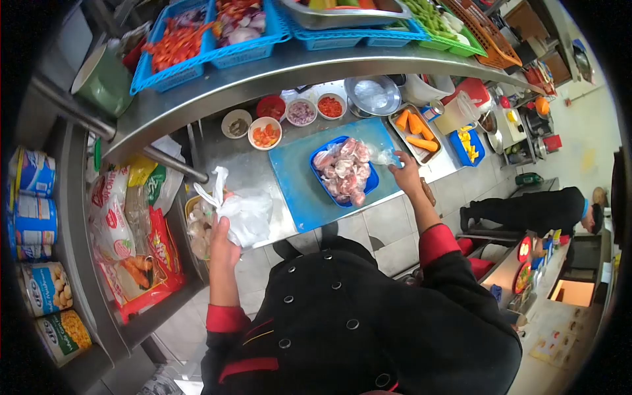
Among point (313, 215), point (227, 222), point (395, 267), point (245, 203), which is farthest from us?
point (395, 267)

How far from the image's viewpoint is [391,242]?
63.80 inches

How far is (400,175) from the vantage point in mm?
529

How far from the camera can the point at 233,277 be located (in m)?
0.390

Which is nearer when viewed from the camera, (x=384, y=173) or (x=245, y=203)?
(x=245, y=203)

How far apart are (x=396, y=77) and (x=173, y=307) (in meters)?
1.066

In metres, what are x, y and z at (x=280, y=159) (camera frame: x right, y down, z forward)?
(-0.128, -0.132, 0.667)

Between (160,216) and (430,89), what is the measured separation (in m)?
1.039

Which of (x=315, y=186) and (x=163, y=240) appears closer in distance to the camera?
(x=163, y=240)

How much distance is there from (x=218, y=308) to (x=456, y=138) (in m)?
1.069

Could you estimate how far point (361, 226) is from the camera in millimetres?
1554

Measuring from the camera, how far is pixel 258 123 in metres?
0.641

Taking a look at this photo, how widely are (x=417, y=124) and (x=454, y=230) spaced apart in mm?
1568

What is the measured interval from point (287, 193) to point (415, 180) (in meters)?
0.395

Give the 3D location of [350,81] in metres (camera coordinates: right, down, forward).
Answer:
(0.105, -0.391, 0.590)

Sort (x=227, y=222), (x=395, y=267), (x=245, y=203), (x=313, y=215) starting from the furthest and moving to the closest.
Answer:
(x=395, y=267), (x=313, y=215), (x=245, y=203), (x=227, y=222)

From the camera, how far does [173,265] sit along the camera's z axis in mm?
433

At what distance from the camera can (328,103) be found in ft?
2.264

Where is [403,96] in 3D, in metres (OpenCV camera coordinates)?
(0.363, -0.436, 0.735)

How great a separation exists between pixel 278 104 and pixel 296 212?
0.386 meters

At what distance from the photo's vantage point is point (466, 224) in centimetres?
176.0

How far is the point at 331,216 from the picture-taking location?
671 mm

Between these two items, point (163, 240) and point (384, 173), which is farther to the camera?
point (384, 173)
